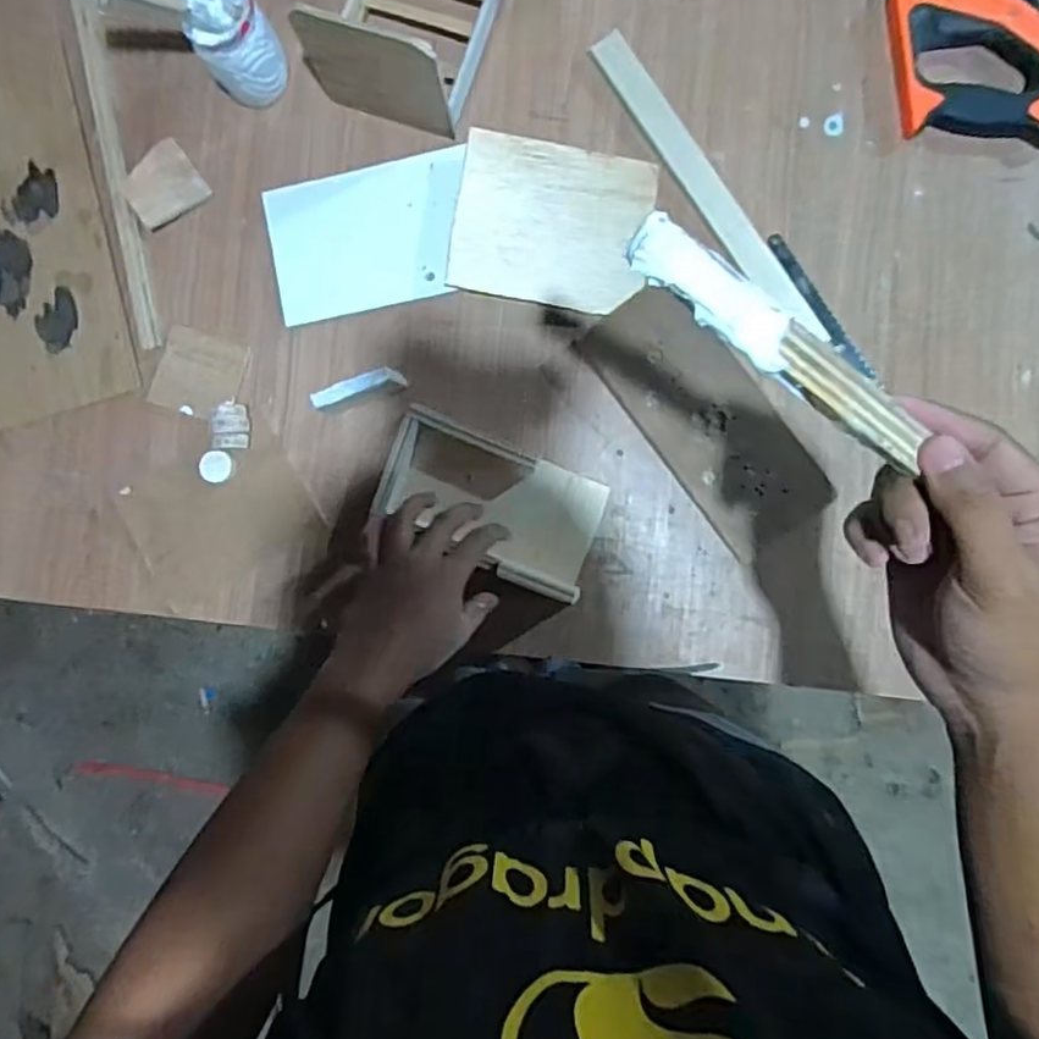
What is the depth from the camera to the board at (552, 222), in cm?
63.4
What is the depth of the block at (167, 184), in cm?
66.7
